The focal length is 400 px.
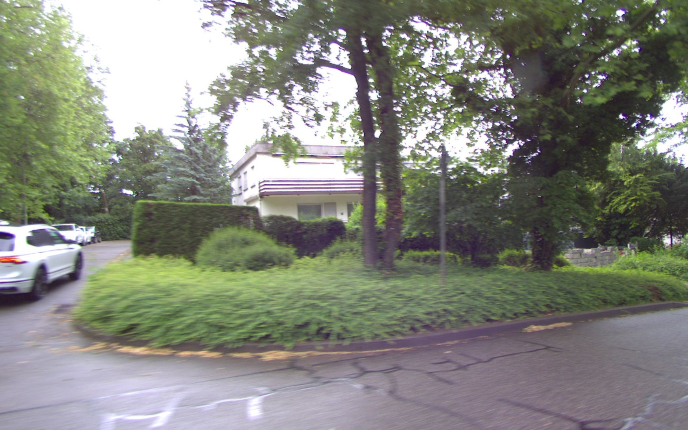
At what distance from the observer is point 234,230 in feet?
38.7

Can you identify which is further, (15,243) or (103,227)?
(103,227)

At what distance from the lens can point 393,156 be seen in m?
9.26

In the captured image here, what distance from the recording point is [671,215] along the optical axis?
2700cm

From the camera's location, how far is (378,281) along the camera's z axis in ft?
24.0

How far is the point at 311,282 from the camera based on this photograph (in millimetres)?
6993

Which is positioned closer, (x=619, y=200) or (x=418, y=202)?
(x=418, y=202)

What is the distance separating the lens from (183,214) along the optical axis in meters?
13.1

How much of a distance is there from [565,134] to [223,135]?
33.0 ft

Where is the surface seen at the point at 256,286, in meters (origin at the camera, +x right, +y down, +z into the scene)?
(-1.41, 1.11, 6.44)

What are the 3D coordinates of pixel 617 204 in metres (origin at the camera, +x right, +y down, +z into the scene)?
(15.70, -0.56, 23.22)

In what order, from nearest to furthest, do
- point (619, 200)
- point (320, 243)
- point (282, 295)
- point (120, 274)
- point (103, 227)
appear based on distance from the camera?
point (282, 295)
point (120, 274)
point (320, 243)
point (619, 200)
point (103, 227)

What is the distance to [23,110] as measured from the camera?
77.3ft

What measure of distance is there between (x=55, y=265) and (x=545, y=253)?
14334 mm

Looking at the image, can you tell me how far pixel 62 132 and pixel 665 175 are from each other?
36.5 metres

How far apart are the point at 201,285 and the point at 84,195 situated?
47606 mm

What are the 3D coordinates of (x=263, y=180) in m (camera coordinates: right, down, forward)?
(-5.51, -2.25, 27.38)

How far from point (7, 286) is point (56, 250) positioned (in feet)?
8.17

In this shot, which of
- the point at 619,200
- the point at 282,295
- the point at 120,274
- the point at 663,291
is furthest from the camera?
the point at 619,200

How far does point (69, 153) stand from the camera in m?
27.3

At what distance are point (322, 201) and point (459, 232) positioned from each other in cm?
1712

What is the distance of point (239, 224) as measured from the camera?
13.9 metres

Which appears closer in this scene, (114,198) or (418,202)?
(418,202)
